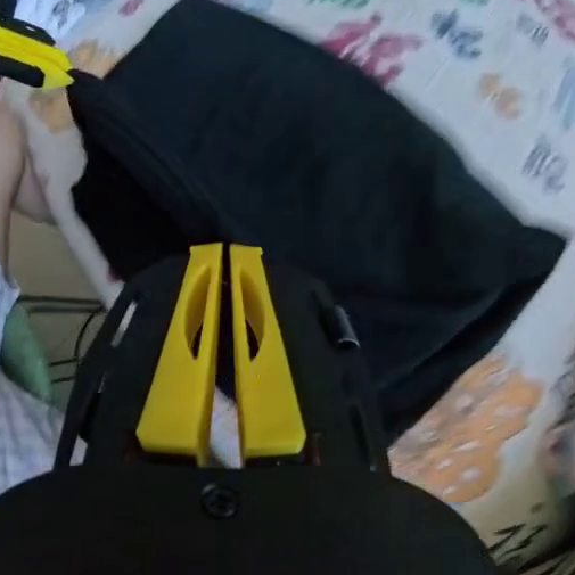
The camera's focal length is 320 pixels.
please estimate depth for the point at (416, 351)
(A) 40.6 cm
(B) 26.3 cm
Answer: B
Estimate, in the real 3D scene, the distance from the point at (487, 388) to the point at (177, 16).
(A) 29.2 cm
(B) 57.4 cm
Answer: B
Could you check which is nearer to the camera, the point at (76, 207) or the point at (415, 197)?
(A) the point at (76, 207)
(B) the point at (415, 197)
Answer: B
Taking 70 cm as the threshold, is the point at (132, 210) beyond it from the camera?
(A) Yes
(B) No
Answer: B
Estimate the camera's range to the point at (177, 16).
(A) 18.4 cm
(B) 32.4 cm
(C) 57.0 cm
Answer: B
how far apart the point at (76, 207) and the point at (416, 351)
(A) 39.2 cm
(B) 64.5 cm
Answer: A
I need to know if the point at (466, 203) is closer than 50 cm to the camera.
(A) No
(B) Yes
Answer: B
